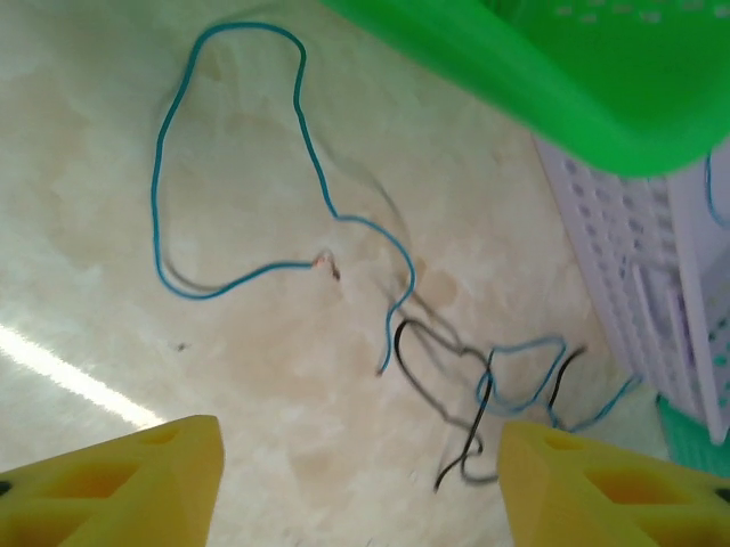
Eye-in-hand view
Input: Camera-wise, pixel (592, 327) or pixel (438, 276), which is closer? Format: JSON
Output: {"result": "pixel (438, 276)"}
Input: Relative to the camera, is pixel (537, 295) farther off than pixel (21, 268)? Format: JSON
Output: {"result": true}
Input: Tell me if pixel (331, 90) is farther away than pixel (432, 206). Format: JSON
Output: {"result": false}
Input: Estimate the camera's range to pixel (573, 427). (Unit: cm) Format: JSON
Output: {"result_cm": 36.3}
